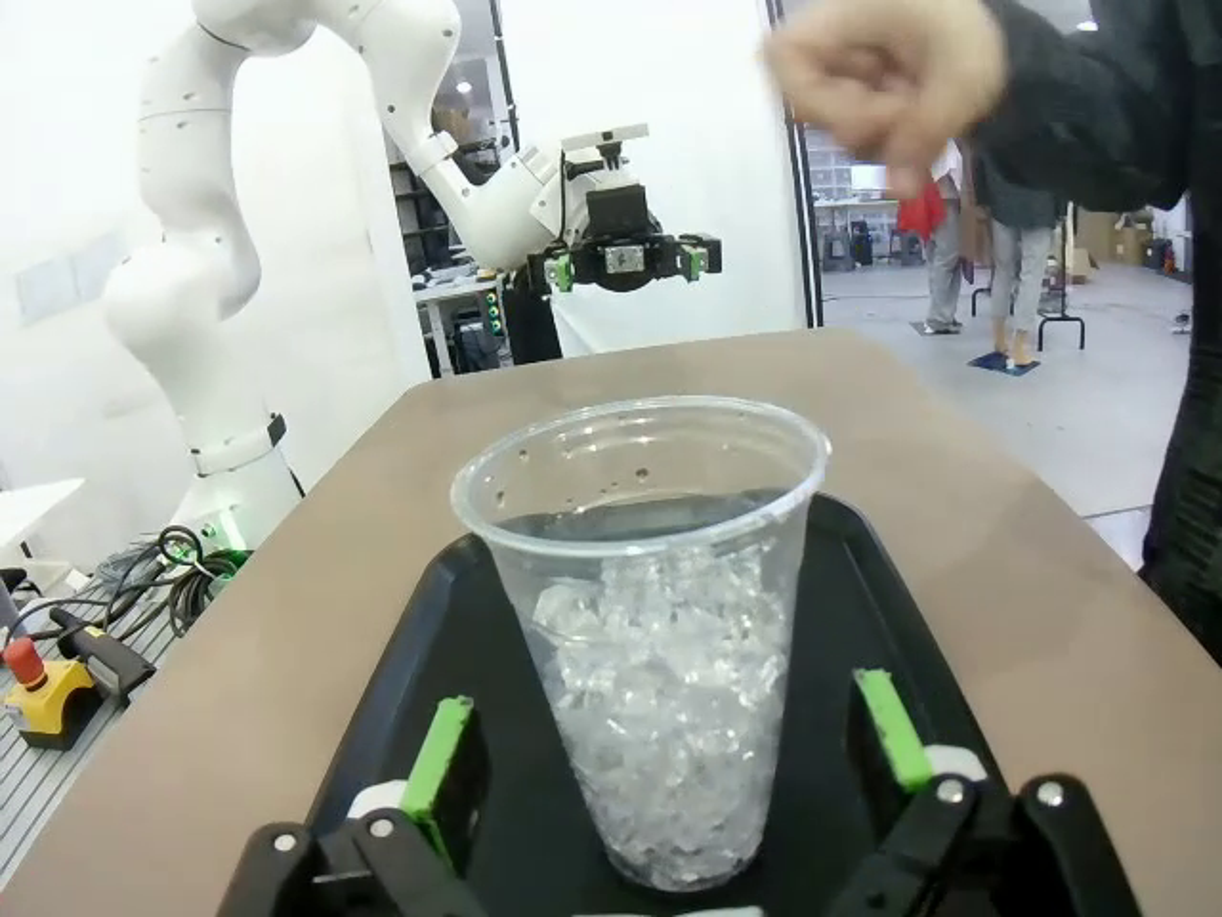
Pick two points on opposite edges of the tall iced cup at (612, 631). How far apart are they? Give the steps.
Physical size ≈ 12.2 cm
Opposite edges: (584, 799), (653, 400)
Size in pixels = √((653 − 584)² + (799 − 400)²) = 405 px
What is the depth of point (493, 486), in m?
0.175
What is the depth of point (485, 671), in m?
0.330
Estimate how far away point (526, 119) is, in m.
1.926
